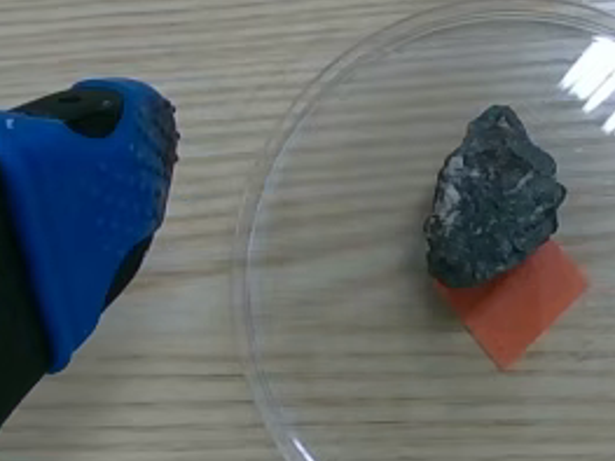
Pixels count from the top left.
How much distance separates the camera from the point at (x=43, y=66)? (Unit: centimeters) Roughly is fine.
17 centimeters
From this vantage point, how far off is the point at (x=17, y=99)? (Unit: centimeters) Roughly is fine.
17 centimeters
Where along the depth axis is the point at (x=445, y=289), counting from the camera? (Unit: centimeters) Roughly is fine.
16 centimeters
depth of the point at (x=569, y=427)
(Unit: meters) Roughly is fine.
0.15 meters
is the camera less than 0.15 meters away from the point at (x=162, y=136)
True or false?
True
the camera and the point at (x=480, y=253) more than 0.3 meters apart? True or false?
False
